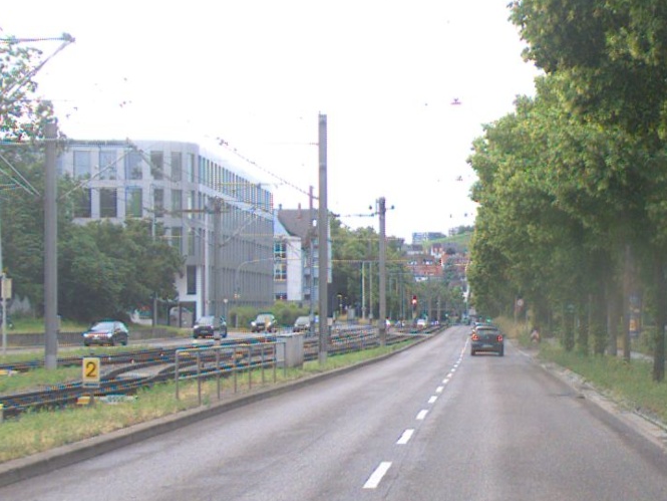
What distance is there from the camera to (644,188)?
3748cm

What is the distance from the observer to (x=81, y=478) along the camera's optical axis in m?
16.0

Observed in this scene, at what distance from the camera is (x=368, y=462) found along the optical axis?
1789 cm

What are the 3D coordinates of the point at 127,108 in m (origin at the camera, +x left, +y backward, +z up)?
(4.25, -34.76, 2.81)

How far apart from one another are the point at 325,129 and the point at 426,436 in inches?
1276

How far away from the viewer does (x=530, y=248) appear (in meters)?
64.6

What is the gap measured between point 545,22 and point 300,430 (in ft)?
26.0

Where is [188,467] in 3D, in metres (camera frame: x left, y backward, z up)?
(1.53, -17.39, -2.19)

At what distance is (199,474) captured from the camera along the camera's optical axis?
16367mm

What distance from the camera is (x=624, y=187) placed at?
35.5 meters

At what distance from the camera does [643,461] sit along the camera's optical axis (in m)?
18.2

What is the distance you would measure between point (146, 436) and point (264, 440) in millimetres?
1509

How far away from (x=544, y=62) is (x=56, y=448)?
6.62 metres

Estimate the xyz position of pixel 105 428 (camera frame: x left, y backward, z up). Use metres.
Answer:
(2.82, -20.64, -2.12)

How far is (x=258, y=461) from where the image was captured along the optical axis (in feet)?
59.1

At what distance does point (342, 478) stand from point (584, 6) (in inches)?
212

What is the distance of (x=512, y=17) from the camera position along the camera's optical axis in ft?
58.4
